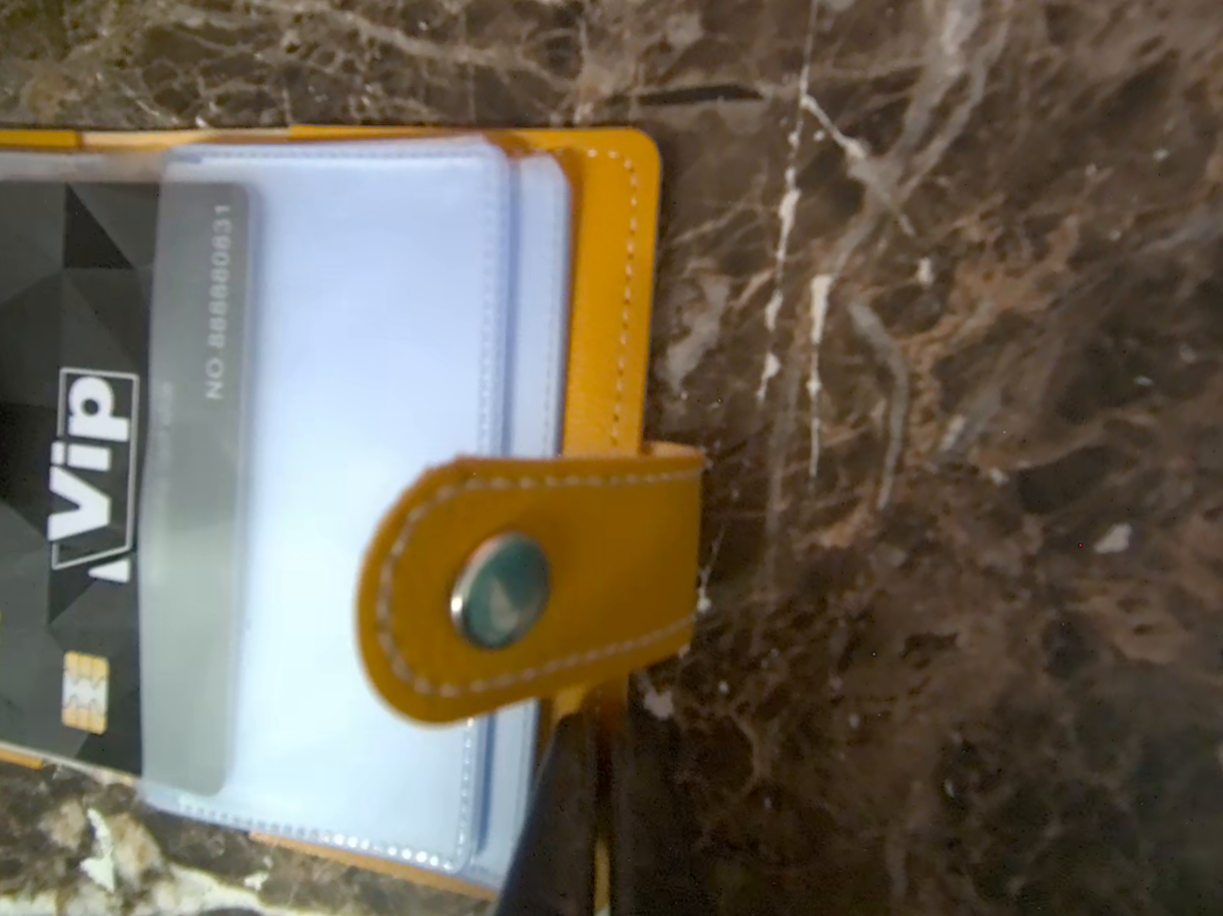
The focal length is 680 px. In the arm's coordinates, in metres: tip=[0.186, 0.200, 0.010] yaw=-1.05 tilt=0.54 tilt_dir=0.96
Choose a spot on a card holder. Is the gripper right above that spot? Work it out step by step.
Card holder: at (610, 279)
Where the gripper would land: (599, 729)
Error right in the picture ≈ 0.004 m
Error up in the picture ≈ 0.061 m
Picture right, in the arm's axes = (cos(yaw), sin(yaw)) = (cos(-1.05), sin(-1.05)) = (0.498, -0.867)
Picture up, in the arm's axes = (-sin(yaw), cos(yaw)) = (0.867, 0.498)
Move = error right × picture right + error up × picture up = 0.004 × (0.498, -0.867) + 0.061 × (0.867, 0.498) = (0.055, 0.027) m
Goal = tip + move = (0.186, 0.200) + (0.055, 0.027) = (0.241, 0.227) m
Distance to move = √(0.055² + 0.027²) = 0.061 m
Lined up (within 0.02 m)? 0.061 ≥ 0.02, so no
